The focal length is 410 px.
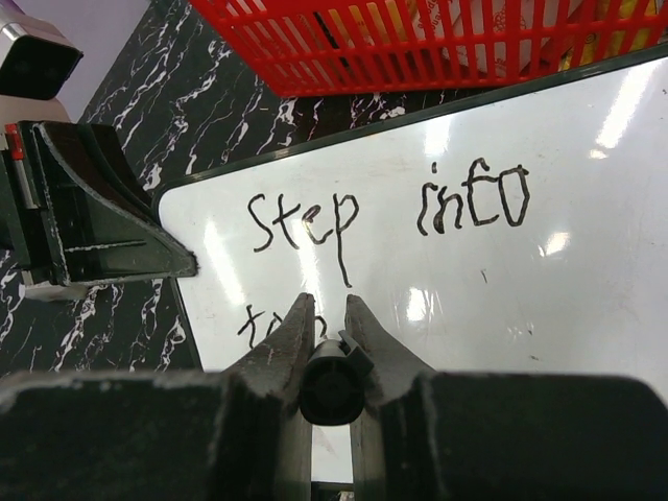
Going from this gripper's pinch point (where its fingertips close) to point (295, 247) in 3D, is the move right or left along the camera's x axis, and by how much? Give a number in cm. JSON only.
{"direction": "left", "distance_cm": 2.2}

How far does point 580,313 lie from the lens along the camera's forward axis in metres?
0.191

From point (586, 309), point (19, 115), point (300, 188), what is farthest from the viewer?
point (19, 115)

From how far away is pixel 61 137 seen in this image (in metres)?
0.242

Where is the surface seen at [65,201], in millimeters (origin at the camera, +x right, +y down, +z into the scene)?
(-168, -33, 249)

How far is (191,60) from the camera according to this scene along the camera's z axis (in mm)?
578

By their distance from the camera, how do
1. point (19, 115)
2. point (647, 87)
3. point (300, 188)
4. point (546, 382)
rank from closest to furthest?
point (546, 382) → point (647, 87) → point (300, 188) → point (19, 115)

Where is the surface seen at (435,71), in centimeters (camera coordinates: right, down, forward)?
(8.4, -15.7, 34.9)

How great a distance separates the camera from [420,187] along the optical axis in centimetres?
20.4

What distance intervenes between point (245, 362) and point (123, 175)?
0.781 feet

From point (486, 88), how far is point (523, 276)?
0.235 meters

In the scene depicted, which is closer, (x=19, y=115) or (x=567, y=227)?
(x=567, y=227)

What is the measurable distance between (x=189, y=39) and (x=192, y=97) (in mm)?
135

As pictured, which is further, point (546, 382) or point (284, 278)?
point (284, 278)

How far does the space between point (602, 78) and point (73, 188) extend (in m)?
0.290

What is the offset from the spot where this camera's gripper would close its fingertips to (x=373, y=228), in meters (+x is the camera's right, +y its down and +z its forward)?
(0.020, -0.034, 0.067)

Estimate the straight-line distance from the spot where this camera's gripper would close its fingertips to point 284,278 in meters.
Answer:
0.093

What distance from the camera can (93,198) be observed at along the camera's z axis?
251 mm

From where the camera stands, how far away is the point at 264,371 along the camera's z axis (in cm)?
8.1

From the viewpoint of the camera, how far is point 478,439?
1.23 inches

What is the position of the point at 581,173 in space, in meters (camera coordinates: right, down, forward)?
(0.109, -0.036, 0.180)

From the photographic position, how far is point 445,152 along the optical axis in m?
0.197

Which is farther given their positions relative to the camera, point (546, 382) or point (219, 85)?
point (219, 85)

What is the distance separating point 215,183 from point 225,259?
4.6 centimetres

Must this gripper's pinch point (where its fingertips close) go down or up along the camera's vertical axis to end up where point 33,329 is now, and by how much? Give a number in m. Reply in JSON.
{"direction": "down", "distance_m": 0.067}

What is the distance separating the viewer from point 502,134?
188mm

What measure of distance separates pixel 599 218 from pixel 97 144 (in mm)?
294
